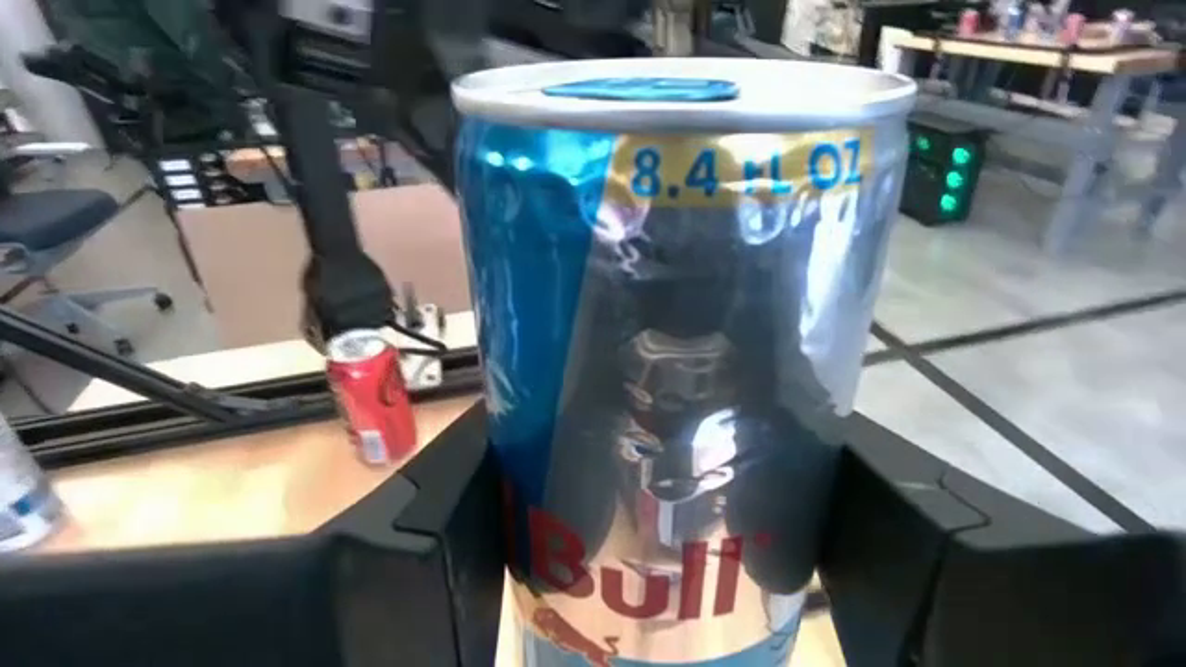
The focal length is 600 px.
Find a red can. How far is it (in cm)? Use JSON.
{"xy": [364, 371], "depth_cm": 52.8}
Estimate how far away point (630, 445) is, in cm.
6.9
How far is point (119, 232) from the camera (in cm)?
336.1
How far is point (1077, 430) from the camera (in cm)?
179.2
